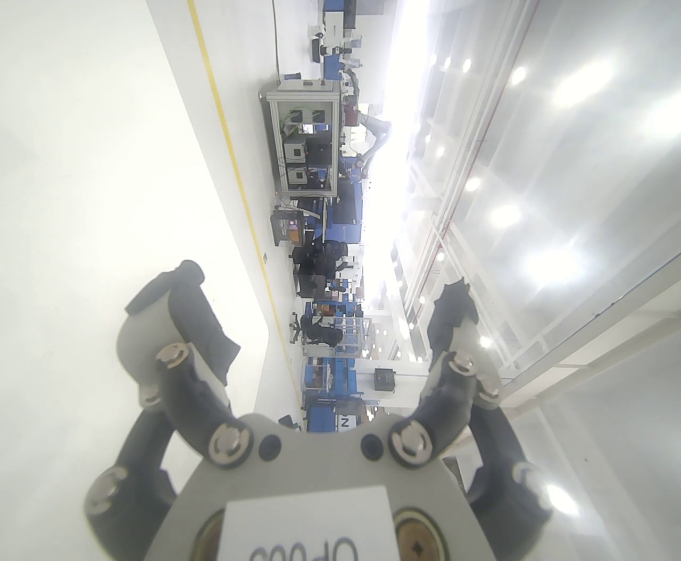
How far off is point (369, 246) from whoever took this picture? 24.6 feet
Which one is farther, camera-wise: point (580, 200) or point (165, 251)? point (580, 200)
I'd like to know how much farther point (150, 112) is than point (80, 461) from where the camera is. 0.3 feet
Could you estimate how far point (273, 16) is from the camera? 10.1 feet
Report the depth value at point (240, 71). 7.1 feet
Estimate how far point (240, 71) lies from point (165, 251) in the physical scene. 8.7 feet
